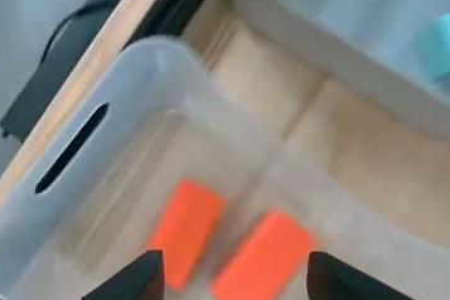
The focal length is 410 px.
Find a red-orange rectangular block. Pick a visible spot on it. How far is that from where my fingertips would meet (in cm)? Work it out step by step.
Where the fingertips would meet: at (247, 273), depth ≈ 11.0 cm
Red-orange rectangular block: at (188, 221), depth ≈ 24.0 cm
Forward = object depth - fingertip depth = 24.0 - 11.0 = 13.0 cm
Right of the fingertips ≈ -2.2 cm
Down from the fingertips ≈ -0.8 cm
Straight-line distance = √(forward² + right² + down²) = √(13.0² + (-2.2)² + (-0.8)²) = 13.2 cm
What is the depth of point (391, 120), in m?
0.26
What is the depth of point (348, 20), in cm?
26.2
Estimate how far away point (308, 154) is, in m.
0.26
